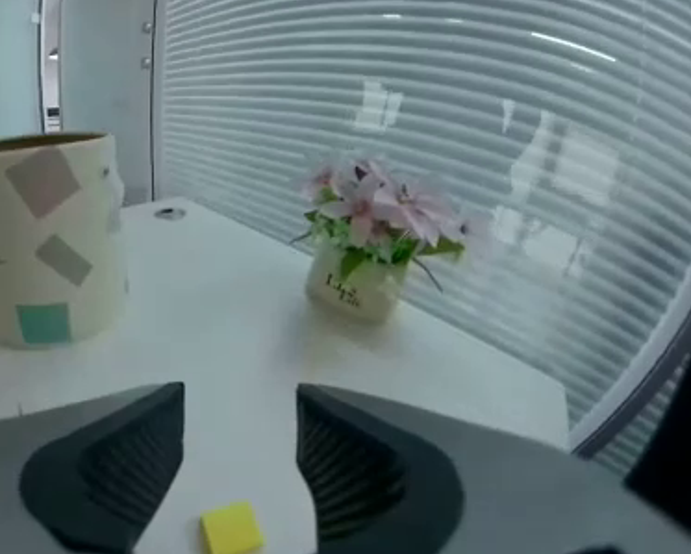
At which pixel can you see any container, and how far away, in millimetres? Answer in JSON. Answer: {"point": [32, 239], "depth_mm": 121}
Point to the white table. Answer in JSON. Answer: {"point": [221, 306]}
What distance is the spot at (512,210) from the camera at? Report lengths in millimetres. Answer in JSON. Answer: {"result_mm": 344}
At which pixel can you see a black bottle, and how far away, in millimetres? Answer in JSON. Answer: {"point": null, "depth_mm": null}
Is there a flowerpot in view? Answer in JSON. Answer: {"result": true}
